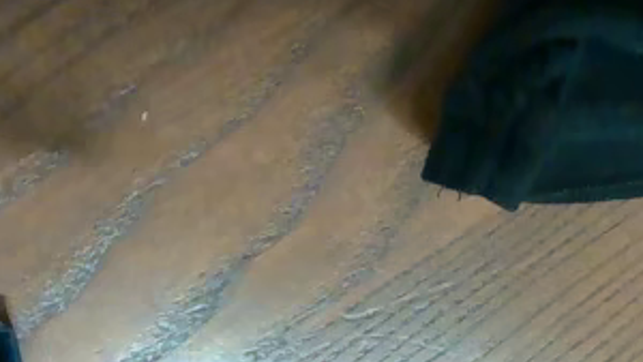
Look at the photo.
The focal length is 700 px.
Input: distance from camera to the spot at pixel [440, 54]? Roughly is fine. Tell me briefly.
Output: Roughly 163 millimeters from the viewpoint.
Input: distance from camera to the spot at pixel [56, 136]? Roughly is fine. Tell me briefly.
Output: Roughly 157 millimeters from the viewpoint.
Input: distance from camera to the spot at pixel [228, 193]? Roughly is fine. Tell me briefly.
Output: Roughly 161 millimeters from the viewpoint.
Input: distance from camera to the spot at pixel [281, 198]? Roughly is fine. Tell me briefly.
Output: Roughly 163 millimeters from the viewpoint.
